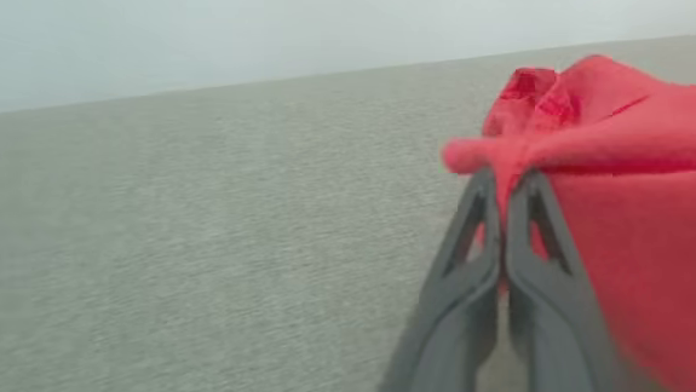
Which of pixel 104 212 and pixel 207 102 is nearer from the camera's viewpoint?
pixel 104 212

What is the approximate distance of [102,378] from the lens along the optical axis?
22.7 centimetres

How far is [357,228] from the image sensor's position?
0.275m

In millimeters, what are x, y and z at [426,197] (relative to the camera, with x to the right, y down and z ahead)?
(39, 1, 291)

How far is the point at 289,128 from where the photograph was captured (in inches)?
14.31

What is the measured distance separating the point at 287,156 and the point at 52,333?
0.444 ft

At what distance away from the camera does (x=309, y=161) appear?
32.6 centimetres

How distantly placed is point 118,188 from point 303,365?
0.501 ft

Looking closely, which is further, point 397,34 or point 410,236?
point 397,34

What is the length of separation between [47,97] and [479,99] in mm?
398

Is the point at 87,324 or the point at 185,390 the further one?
the point at 87,324

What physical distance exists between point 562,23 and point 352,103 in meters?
0.373

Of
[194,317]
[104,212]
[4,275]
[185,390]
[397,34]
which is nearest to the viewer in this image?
[185,390]

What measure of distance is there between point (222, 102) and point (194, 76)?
0.200m

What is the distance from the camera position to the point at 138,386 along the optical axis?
222 millimetres

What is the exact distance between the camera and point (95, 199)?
0.315 m

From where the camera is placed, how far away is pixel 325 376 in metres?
0.216

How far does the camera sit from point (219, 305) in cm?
24.7

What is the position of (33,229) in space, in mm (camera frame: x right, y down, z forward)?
(-137, 14, 299)

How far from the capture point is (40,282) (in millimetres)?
269

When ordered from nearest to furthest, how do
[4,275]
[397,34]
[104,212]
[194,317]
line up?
[194,317], [4,275], [104,212], [397,34]

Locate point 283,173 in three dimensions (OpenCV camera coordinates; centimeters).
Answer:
(-3.1, -1.2, 31.8)

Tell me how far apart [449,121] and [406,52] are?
11.17 inches
